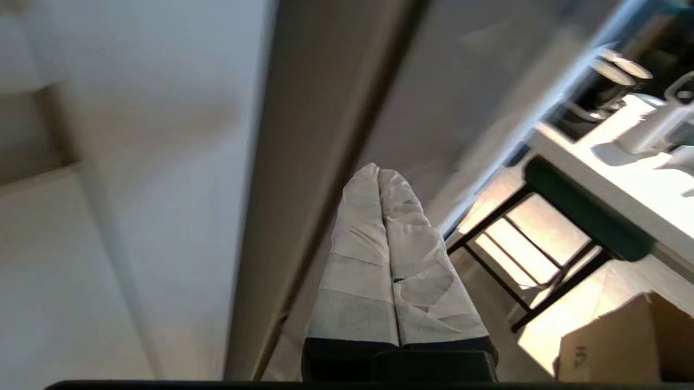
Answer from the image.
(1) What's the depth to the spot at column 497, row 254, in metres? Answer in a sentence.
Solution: The spot at column 497, row 254 appears at a camera distance of 1.677 metres.
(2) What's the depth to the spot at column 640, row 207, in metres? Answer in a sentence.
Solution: The spot at column 640, row 207 appears at a camera distance of 0.572 metres.
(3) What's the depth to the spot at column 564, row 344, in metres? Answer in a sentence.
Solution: The spot at column 564, row 344 appears at a camera distance of 1.425 metres.
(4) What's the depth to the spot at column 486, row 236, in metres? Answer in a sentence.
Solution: The spot at column 486, row 236 appears at a camera distance of 1.751 metres.
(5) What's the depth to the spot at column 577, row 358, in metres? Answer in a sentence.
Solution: The spot at column 577, row 358 appears at a camera distance of 1.301 metres.
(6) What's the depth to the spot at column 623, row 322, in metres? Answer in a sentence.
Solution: The spot at column 623, row 322 appears at a camera distance of 1.203 metres.
